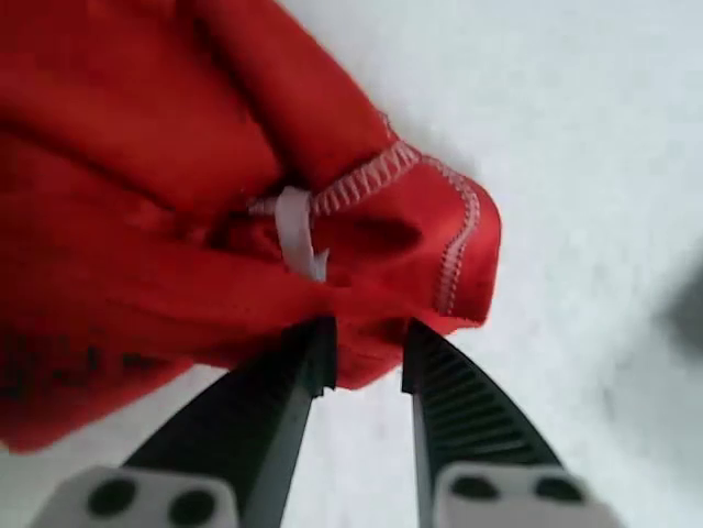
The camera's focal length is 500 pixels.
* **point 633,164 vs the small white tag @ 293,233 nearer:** the small white tag @ 293,233
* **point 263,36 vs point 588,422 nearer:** point 263,36
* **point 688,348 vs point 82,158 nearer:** point 82,158
